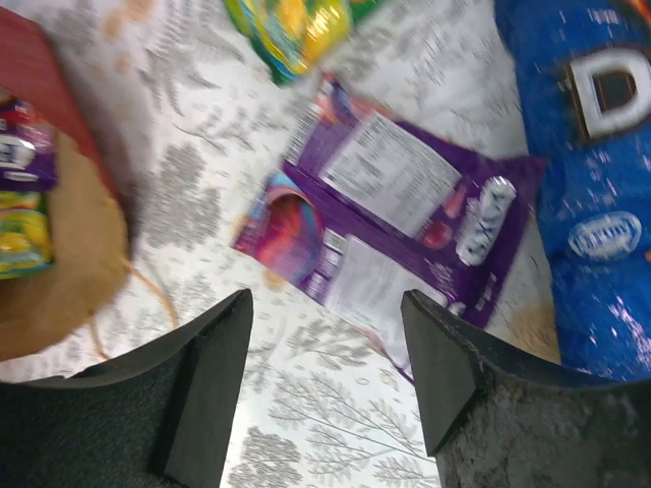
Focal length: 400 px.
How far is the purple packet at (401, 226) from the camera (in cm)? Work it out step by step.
Real span ≈ 13.8 cm
Edge pixels: (284, 163), (504, 283)
Span in the image = sqrt((504 - 284)^2 + (283 - 163)^2) = 251 px
Distance = focal length * real span / span in the image = 400 * 13.8 / 251 = 22.0 cm
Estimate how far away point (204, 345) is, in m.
0.096
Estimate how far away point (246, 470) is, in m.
0.301
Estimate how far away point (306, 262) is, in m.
0.247
